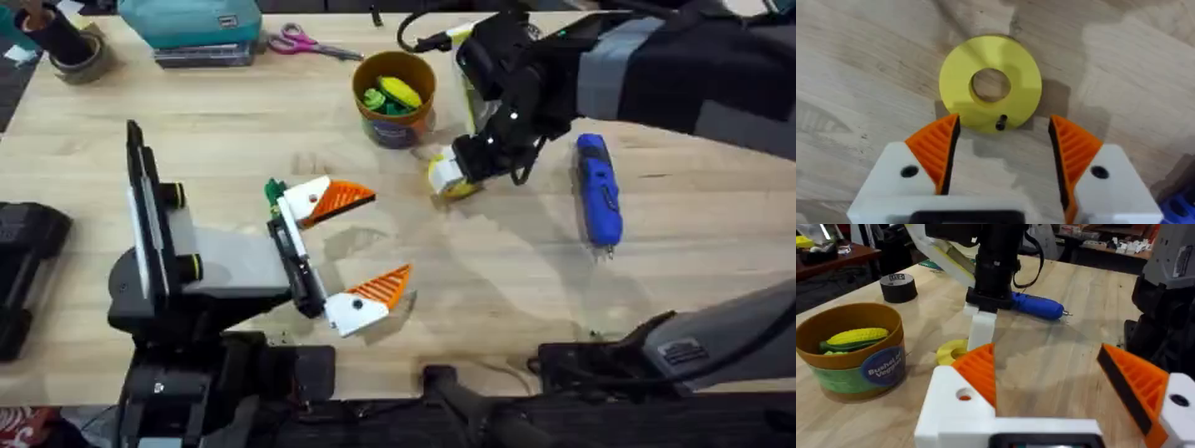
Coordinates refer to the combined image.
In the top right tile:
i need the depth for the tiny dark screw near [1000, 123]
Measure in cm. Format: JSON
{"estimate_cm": 19.7}

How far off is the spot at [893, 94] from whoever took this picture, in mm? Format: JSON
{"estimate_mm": 221}

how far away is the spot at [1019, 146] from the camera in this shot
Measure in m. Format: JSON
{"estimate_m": 0.239}

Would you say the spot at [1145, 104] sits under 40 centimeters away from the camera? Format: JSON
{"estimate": true}

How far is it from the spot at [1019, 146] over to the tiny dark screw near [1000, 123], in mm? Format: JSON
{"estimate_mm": 53}

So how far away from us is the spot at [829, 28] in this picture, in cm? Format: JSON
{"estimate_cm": 19.7}

